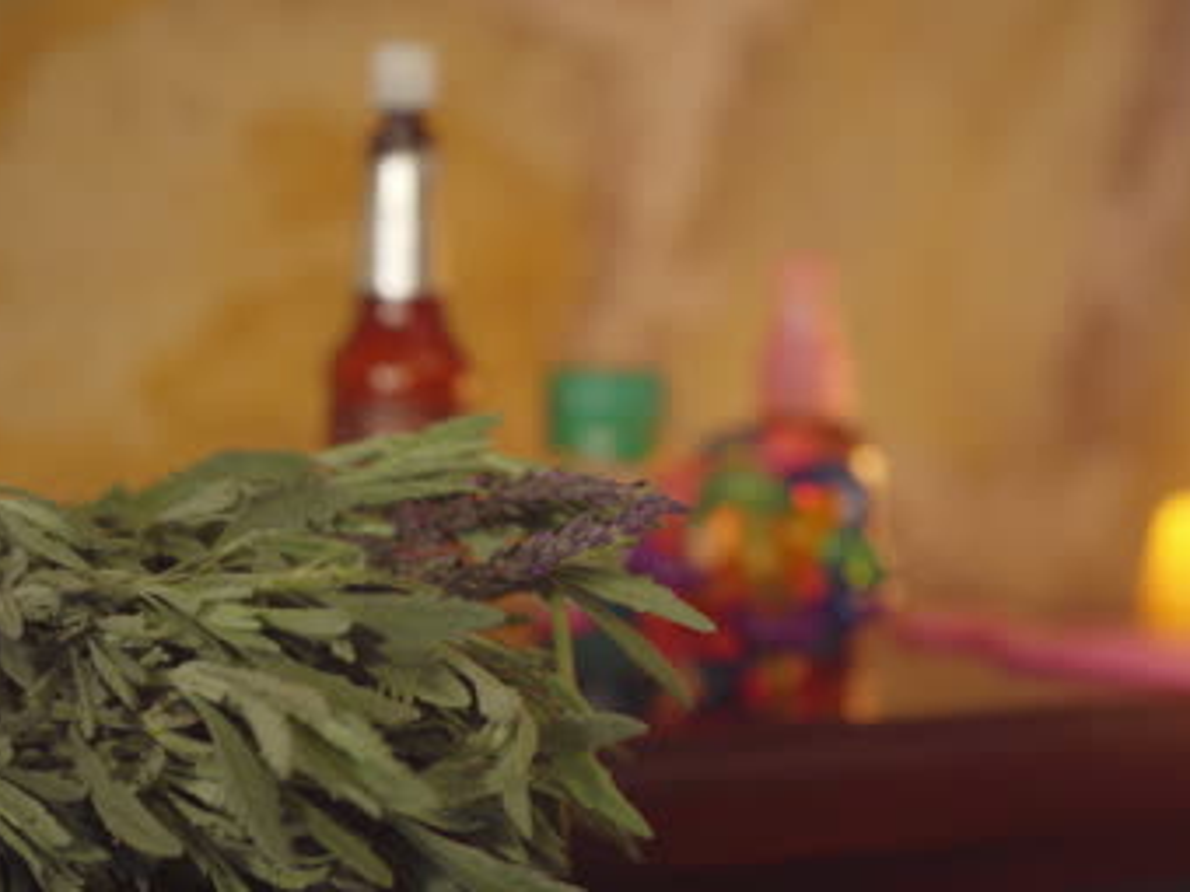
### If you measured the colorful beadwork object @ 771,533 with a tape, what would you get along its longest side? (in millimetres) A rough figure will do.
125 mm

### Which object has the greater depth, the lavender sprig @ 526,508 or the red glass bottle?
The red glass bottle

### Quick check: width of the colorful beadwork object @ 771,533? (in millimetres) A rough figure will do.
56 mm

### How far is the lavender sprig @ 526,508 to the colorful beadwork object @ 771,533? (in millimetres) A rough figure will do.
296 mm

